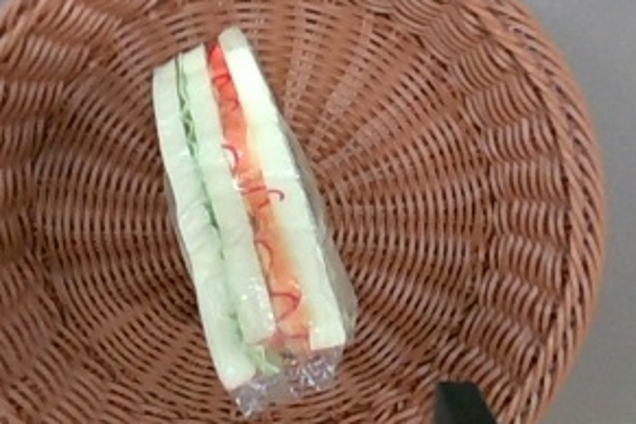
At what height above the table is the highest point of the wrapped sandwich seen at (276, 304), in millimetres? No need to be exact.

~131 millimetres.

